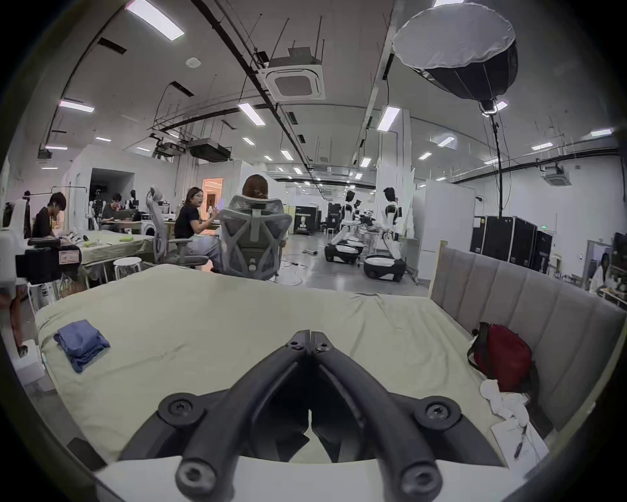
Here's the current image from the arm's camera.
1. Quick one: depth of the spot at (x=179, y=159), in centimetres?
583.7
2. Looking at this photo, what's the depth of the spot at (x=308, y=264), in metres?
3.581
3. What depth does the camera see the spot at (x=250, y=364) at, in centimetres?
44.9
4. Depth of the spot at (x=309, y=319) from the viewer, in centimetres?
75.1
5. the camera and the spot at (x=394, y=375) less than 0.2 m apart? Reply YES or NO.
NO.
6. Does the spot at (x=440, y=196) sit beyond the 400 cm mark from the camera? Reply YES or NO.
NO.
